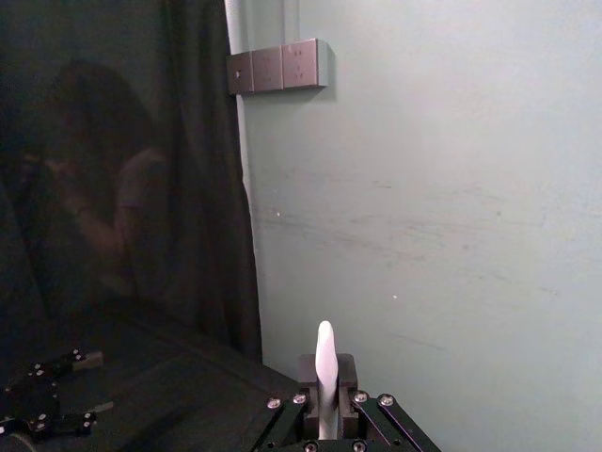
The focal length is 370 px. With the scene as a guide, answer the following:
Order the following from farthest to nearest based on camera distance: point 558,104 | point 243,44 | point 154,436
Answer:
point 243,44 → point 558,104 → point 154,436

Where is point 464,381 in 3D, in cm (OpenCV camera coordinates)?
(33.4, 31.6, 74.9)

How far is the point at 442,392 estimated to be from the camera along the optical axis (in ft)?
2.573

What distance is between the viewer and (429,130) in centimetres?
67.2

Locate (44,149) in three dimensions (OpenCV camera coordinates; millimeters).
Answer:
(-516, -156, 740)

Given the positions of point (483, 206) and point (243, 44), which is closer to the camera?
point (483, 206)

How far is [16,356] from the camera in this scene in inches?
27.59

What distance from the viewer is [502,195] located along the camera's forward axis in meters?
0.625

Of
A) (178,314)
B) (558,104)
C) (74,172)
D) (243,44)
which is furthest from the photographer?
(178,314)

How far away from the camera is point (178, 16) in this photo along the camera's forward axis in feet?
2.693

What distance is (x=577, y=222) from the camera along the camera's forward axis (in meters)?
0.571

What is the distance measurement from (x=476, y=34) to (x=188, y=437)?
0.745 metres

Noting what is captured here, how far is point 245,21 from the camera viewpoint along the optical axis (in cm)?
85.4

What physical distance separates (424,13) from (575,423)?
75.8 centimetres

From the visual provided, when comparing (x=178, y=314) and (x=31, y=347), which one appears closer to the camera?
(x=31, y=347)

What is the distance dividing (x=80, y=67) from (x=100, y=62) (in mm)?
39

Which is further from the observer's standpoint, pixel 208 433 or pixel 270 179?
pixel 270 179

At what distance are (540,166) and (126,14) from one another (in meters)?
0.841

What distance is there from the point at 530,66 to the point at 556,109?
7.7 cm

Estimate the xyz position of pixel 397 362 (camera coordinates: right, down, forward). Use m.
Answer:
(0.219, 0.306, 0.834)

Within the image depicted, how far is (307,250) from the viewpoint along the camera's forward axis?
91.7cm

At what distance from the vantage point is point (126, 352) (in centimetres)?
69.5

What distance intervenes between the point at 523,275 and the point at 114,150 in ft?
2.828
